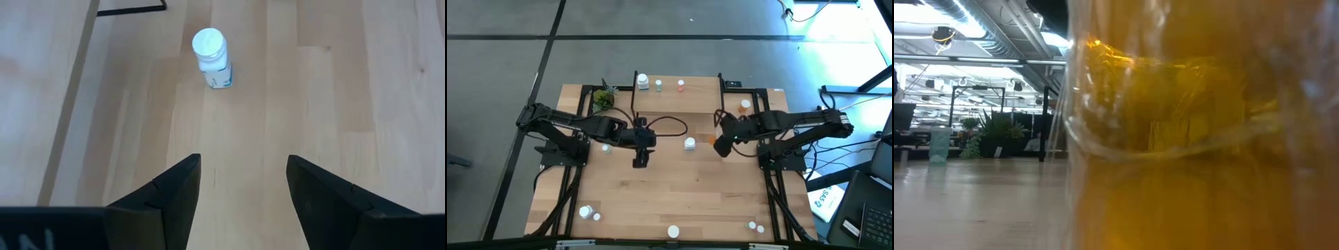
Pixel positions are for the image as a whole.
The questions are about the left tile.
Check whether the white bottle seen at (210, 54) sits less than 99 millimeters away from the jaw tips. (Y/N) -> N
